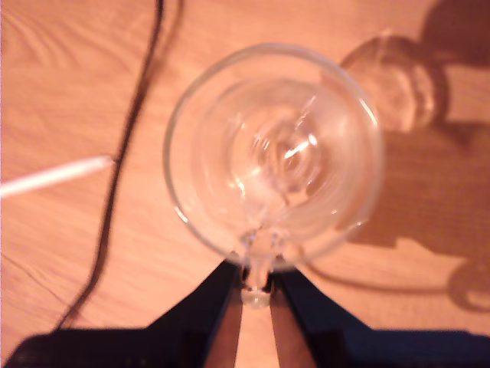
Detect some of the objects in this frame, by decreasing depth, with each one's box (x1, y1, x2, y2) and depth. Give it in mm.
- white stick: [0, 156, 114, 199], 246 mm
- black cable: [54, 0, 164, 330], 229 mm

